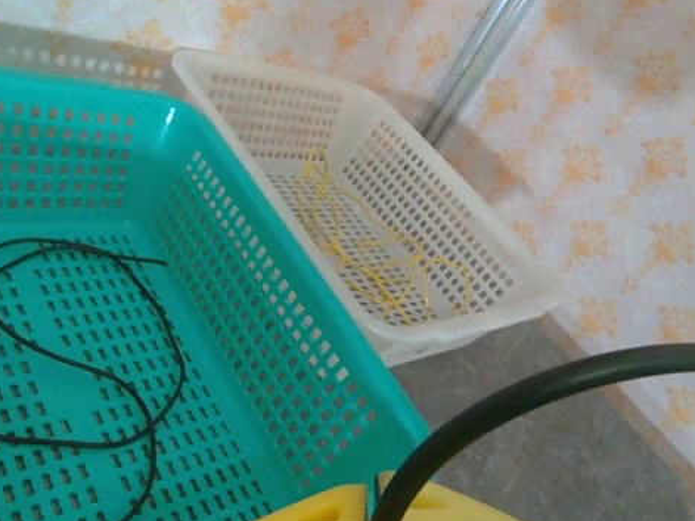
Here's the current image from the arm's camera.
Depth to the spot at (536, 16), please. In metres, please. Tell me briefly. The camera is separated from the spot at (536, 16) by 0.717 m.
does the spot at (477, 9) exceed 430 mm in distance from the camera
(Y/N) Y
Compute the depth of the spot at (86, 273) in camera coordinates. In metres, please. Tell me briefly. Seen from the camera, the spot at (86, 273) lies at a depth of 0.423 m.
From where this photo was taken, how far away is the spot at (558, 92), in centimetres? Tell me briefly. Measured from the camera, the spot at (558, 92) is 70.7 cm away.
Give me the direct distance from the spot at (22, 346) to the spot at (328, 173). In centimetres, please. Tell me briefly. The 3D distance between the spot at (22, 346) and the spot at (328, 173) comes to 40.9 cm.
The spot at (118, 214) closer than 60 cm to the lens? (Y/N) Y
